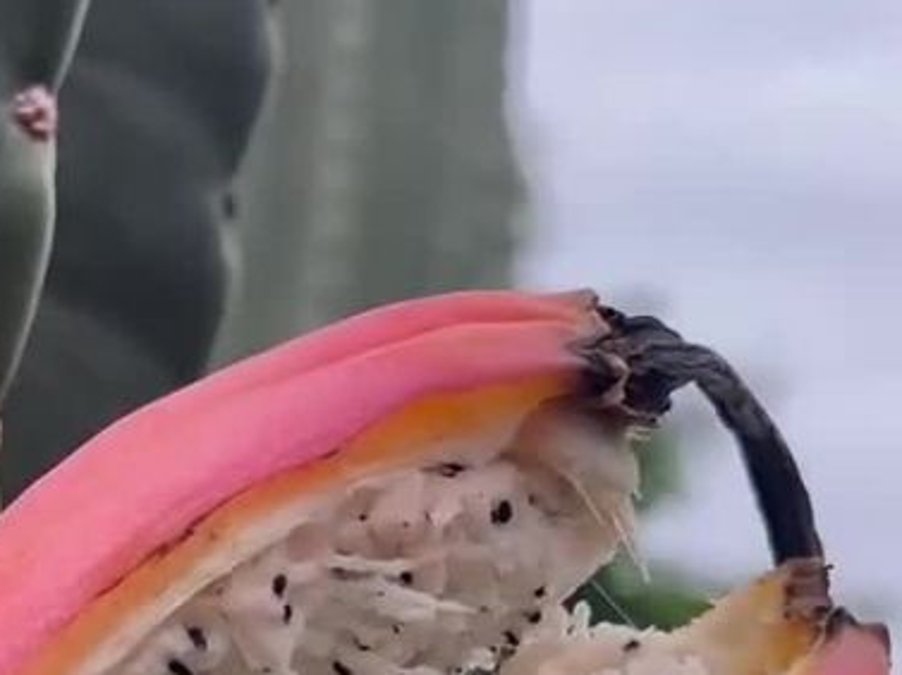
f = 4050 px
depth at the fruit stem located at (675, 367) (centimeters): 27.9
